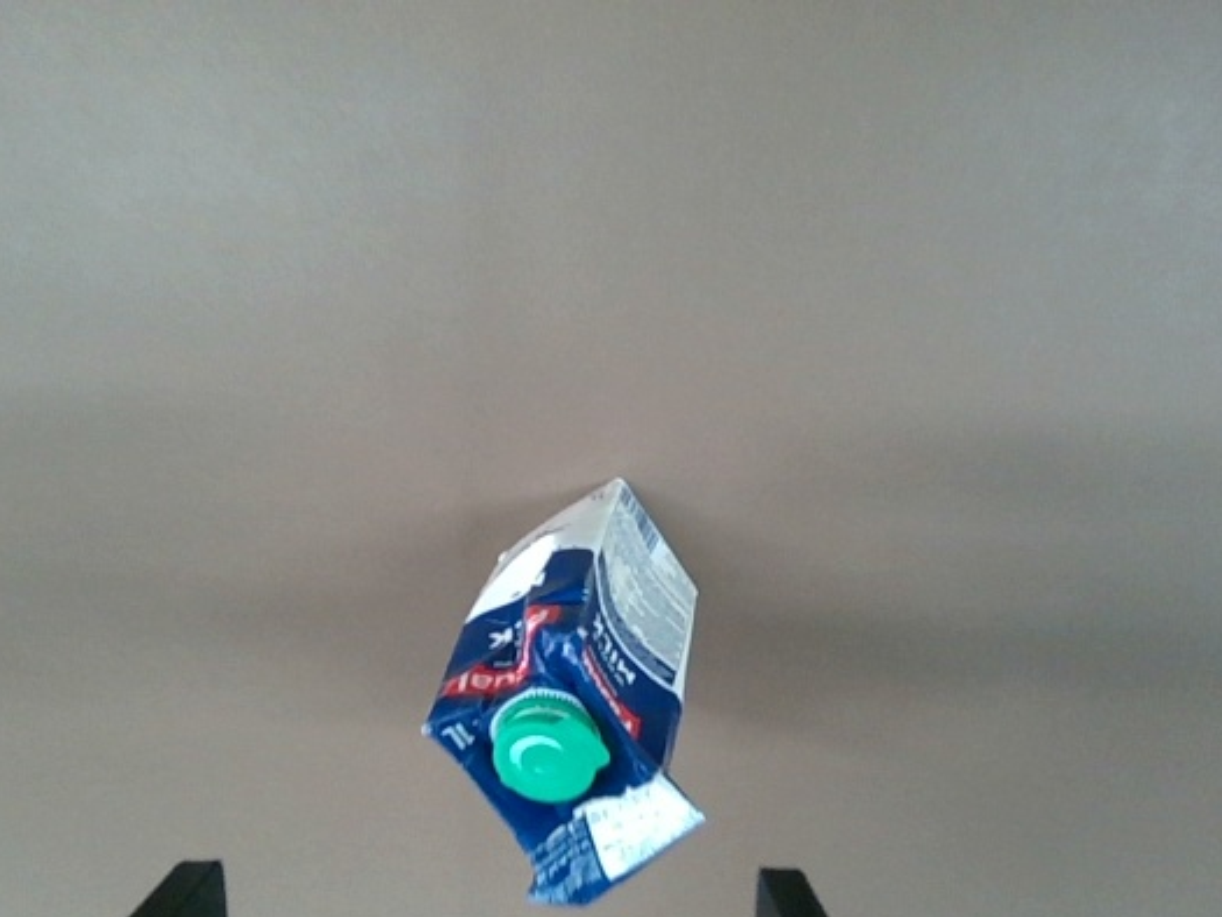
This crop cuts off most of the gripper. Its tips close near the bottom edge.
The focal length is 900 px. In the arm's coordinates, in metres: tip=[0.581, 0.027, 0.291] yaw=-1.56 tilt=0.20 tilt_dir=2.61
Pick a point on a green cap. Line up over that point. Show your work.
Green cap: at (550, 750)
Where the gripper would land: (560, 649)
Error right in the image ~ -0.002 m
Error up in the image ~ -0.027 m
Image right, in the arm's axes = (cos(yaw), sin(yaw)) = (cos(-1.56), sin(-1.56)) = (0.011, -1.000)
Image up, in the arm's axes = (-sin(yaw), cos(yaw)) = (1.000, 0.011)
Move = error right * image right + error up * image up = -0.002 * (0.011, -1.000) + (-0.027) * (1.000, 0.011) = (-0.027, 0.002) m
Goal = tip + move = (0.581, 0.027) + (-0.027, 0.002) = (0.554, 0.029) m
Distance to move = sqrt((-0.027)**2 + 0.002**2) = 0.027 m
Already lined up (within 0.02 m)? 0.027 >= 0.02, so no
